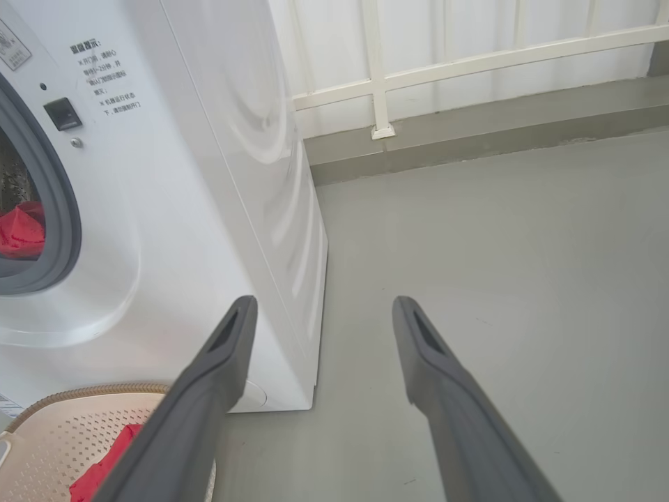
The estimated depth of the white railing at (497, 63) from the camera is one thousand eighty-one millimetres.
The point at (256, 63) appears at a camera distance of four hundred fifty-eight millimetres.
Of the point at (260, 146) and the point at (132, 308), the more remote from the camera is the point at (260, 146).
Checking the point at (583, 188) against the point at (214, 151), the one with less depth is the point at (214, 151).
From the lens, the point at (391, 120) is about one thousand two hundred eighty-seven millimetres away.
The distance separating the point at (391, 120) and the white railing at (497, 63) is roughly three hundred sixty millimetres.
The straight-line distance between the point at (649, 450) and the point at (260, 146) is six hundred four millimetres.
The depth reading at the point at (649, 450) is four hundred millimetres.
